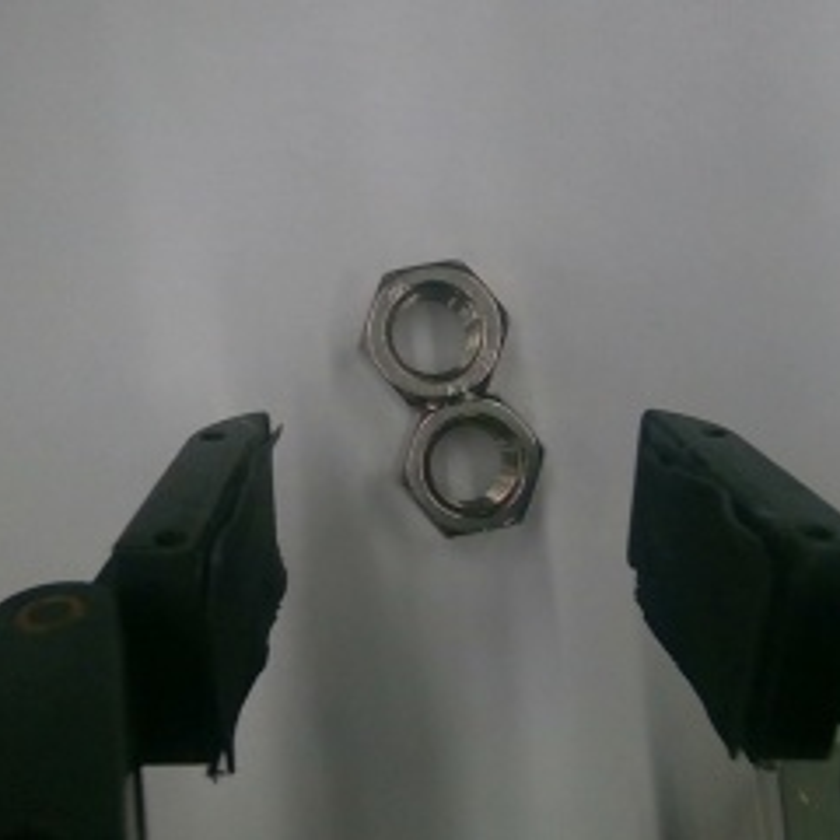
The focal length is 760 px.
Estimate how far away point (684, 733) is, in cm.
12.4
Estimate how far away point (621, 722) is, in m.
0.124
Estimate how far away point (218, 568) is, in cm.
7.1
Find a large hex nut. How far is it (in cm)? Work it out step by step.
Pixel: (442, 285)
Edges: (365, 334), (505, 334)
Apparent size = 505 - 365 = 140 px
Physical size ~ 2.1 cm
Distance from the camera = focal length * physical size / apparent size = 760 * 2.1 / 140 = 11.4 cm
